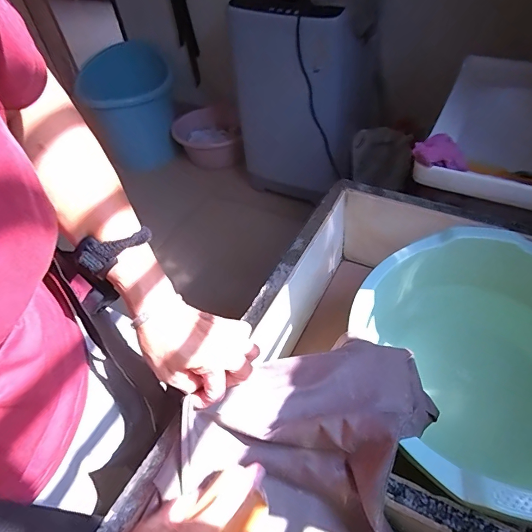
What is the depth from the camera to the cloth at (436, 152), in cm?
73.4
